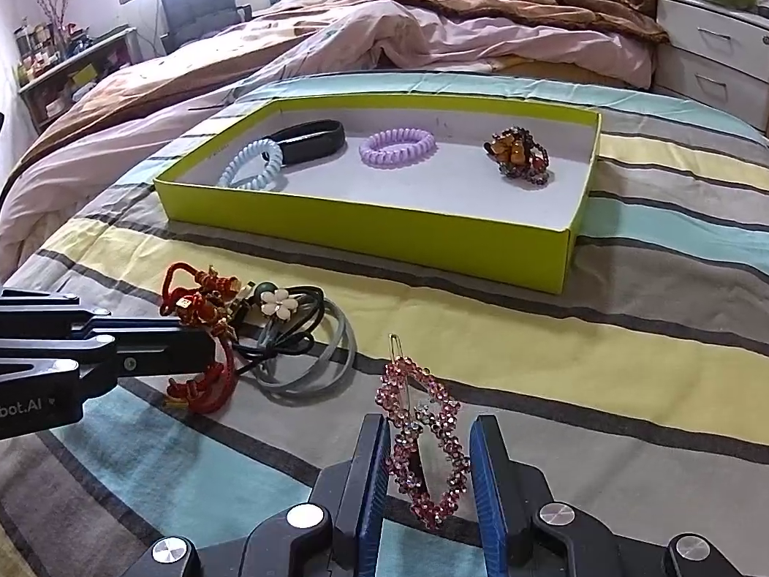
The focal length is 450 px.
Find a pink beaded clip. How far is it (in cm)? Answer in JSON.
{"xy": [402, 464], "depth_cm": 12.9}
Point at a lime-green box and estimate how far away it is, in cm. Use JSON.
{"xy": [443, 223], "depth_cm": 19.0}
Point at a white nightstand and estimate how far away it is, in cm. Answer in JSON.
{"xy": [748, 65], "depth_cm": 78.5}
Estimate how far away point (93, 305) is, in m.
0.23
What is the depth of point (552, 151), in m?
0.29
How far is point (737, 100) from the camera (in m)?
0.88
